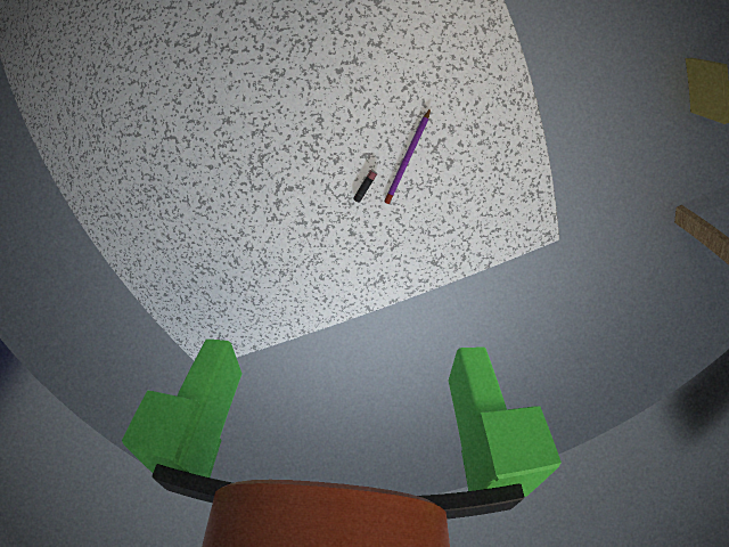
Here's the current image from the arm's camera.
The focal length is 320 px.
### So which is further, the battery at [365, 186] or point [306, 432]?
point [306, 432]

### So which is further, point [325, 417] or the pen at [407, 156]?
point [325, 417]

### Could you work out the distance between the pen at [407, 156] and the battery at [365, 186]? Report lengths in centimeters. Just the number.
6.4

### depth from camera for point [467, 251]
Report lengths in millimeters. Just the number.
455

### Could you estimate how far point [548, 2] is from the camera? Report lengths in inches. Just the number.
33.3

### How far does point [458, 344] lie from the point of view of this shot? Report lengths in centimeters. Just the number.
188.9

